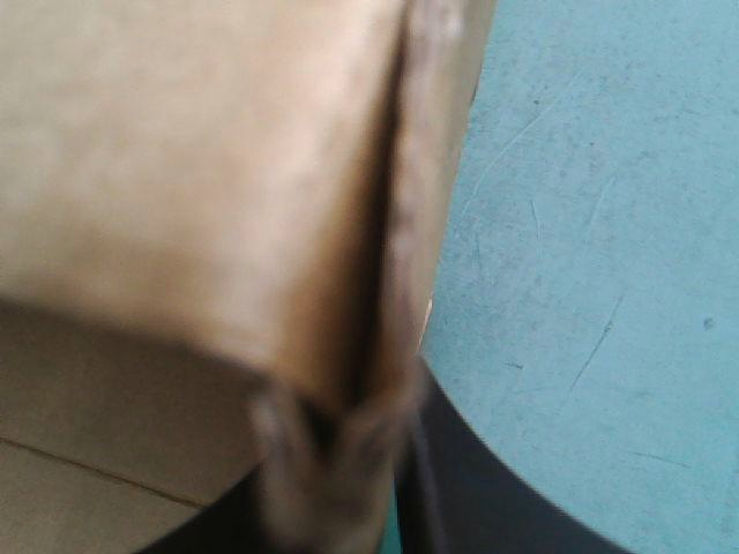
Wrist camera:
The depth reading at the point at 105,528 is 20cm.
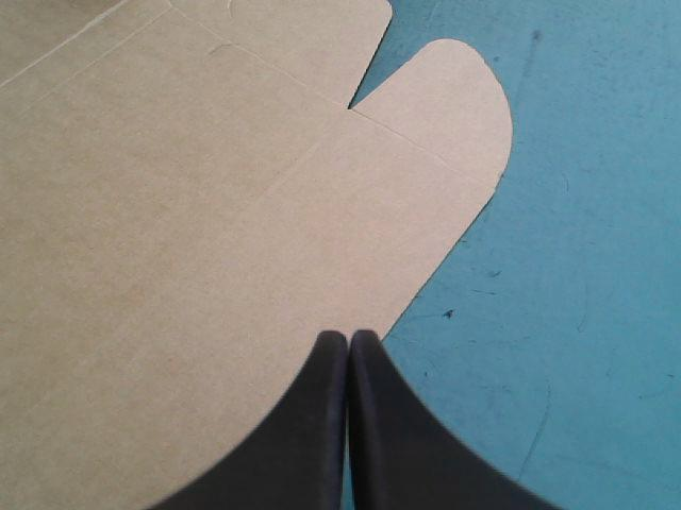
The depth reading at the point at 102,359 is 24cm.
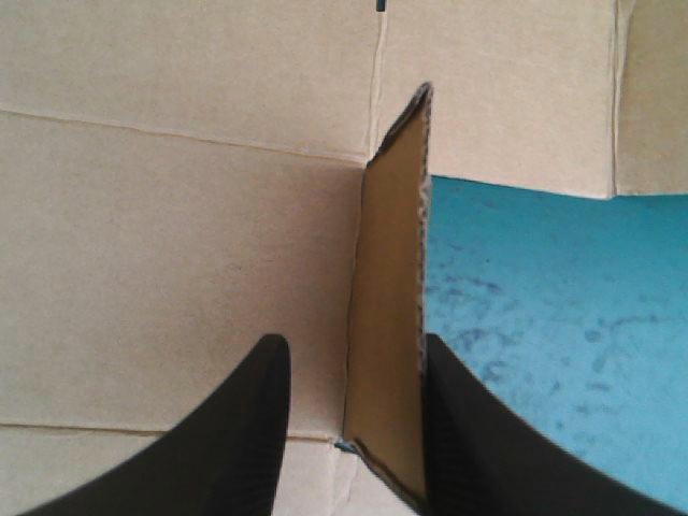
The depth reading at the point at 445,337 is 20cm.
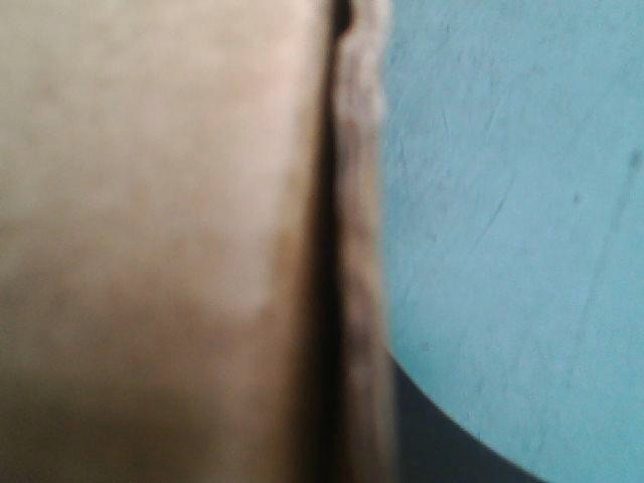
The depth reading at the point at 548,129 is 26cm.
